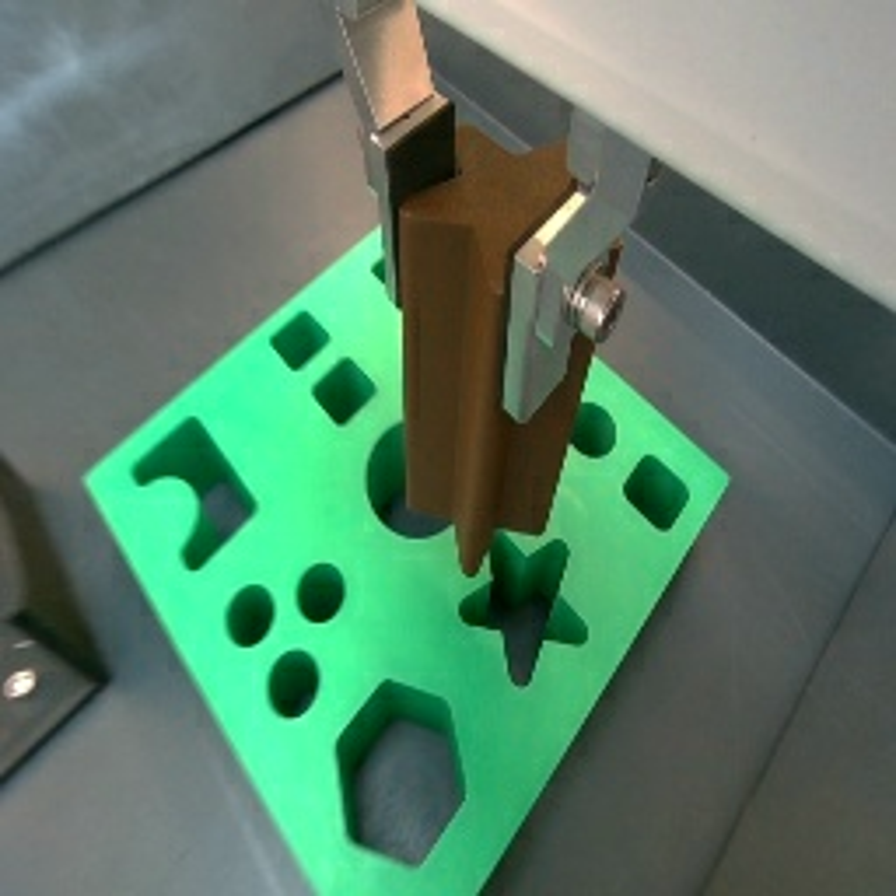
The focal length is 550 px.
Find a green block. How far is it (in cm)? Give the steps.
Position in the image: (306, 603)
Edges: (142, 428), (590, 708)
Apparent size = √((590 - 142)² + (708 - 428)²) = 528 px
Actual size ≈ 24.6 cm
Depth = focal length × actual size / apparent size = 550 × 24.6 / 528 = 25.6 cm
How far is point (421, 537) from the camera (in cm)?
31.5
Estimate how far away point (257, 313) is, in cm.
39.0
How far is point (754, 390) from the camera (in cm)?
36.3
